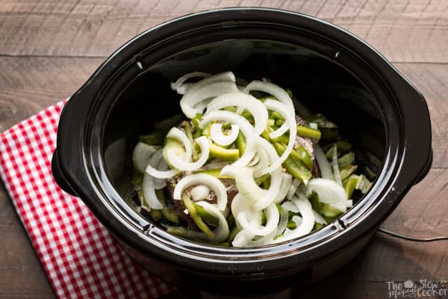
I need the actual distance from the slow cooker handle at x=60, y=175 to the slow cooker rim at x=148, y=32, not the on-screen one. 169 mm
I need the actual distance from the green pepper strip at x=196, y=216 to the food in pot at x=245, y=164, not the on-screen one. 73 mm
I need the actual distance from pixel x=191, y=191 to the sliced onion at x=292, y=131, not the on-screen one. 120 mm
I need the actual distance from pixel x=161, y=131 to pixel x=75, y=46, not the on-screen one. 191 mm
Estimate how far from the lens the food in pot is. 937 mm
distance camera the sliced onion at x=292, y=131 950 mm
Camera distance of the green pepper strip at x=196, y=216? 939 mm
Estimate how far from the lens the slow cooker handle at x=60, y=175 is. 919 mm
